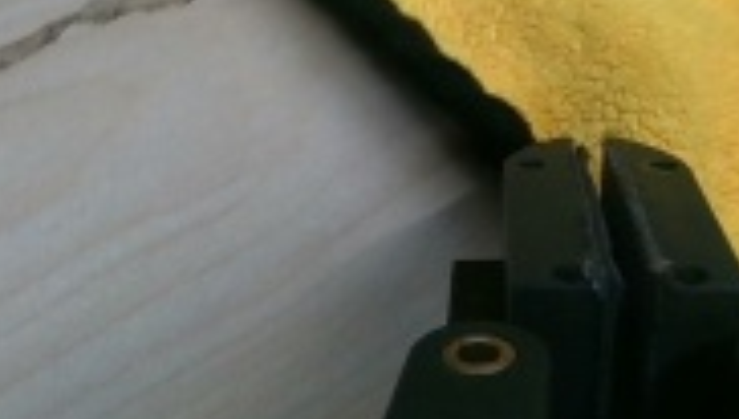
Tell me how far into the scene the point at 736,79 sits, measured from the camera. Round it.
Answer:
~5 inches.
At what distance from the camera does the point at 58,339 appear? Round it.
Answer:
~4 inches.
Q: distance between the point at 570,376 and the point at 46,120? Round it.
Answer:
~3 inches.
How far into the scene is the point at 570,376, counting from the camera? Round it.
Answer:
~3 inches.
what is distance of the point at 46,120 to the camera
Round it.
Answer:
~5 inches.
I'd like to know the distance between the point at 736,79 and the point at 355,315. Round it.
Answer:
~3 inches.
